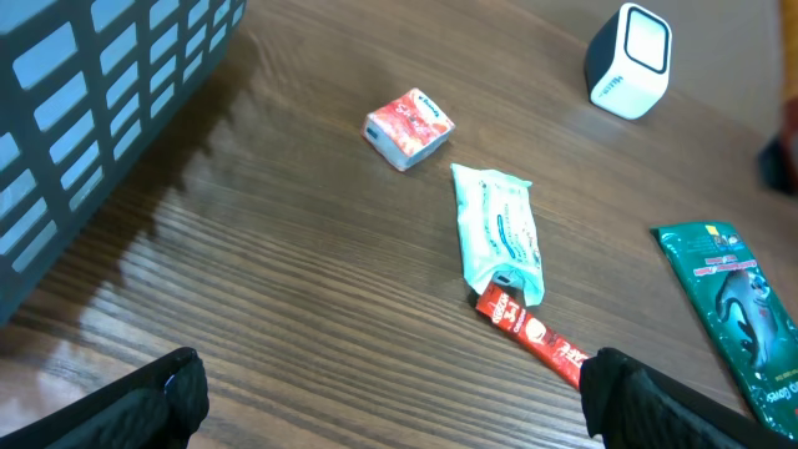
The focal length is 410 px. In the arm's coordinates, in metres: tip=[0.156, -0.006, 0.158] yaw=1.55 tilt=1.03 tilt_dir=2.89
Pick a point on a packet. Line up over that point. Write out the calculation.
Packet: pixel (496, 228)
Spot straight below the gripper: (289, 423)
Gap right in the image: about 0.139 m
Gap up in the image: about 0.144 m
Image right, in the arm's axes = (cos(yaw), sin(yaw)) = (cos(1.55), sin(1.55)) = (0.021, 1.000)
Image up, in the arm's axes = (-sin(yaw), cos(yaw)) = (-1.000, 0.021)
Move = gap right * image right + gap up * image up = 0.139 * (0.021, 1.000) + 0.144 * (-1.000, 0.021) = (-0.141, 0.142) m
Goal = tip + move = (0.156, -0.006) + (-0.141, 0.142) = (0.015, 0.136) m
Length of the move = sqrt((-0.141)^2 + 0.142^2) = 0.200 m
Lined up before moving (within 0.02 m)? 0.200 >= 0.02, so no
